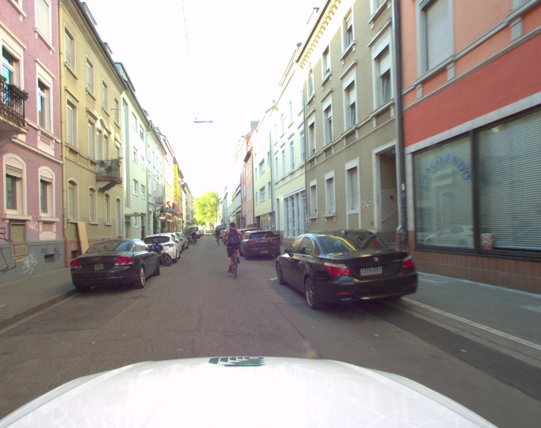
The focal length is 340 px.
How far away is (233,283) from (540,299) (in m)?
6.43

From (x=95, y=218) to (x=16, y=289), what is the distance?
31.9 ft

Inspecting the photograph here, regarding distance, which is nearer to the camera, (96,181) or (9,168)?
(9,168)

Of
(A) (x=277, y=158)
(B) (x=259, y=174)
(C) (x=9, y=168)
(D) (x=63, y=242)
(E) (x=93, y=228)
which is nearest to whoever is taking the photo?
(C) (x=9, y=168)

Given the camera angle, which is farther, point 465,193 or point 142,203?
point 142,203

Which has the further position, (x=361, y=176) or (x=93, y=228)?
(x=93, y=228)

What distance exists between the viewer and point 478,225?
7.97 metres

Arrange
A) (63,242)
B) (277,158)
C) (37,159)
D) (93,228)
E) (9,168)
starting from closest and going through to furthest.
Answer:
(9,168) → (37,159) → (63,242) → (93,228) → (277,158)

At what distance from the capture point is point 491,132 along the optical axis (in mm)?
7783

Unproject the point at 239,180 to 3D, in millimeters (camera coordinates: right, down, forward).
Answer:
(-6108, -5878, 61705)

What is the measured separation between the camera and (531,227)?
6915 mm

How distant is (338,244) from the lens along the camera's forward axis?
6335mm

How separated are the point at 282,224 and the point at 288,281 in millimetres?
18432

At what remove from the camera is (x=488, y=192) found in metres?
7.87

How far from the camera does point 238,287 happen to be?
29.1 feet

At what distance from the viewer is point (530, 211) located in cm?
700

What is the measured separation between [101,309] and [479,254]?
8149mm

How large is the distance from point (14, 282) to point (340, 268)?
9.32 m

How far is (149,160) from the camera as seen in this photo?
34276 millimetres

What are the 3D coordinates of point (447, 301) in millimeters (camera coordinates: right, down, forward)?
(3138, 1573, 6461)

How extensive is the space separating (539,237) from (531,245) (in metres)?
0.20

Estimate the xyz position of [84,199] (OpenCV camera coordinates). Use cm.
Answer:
(-919, -70, 1564)

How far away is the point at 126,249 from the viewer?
8711 millimetres
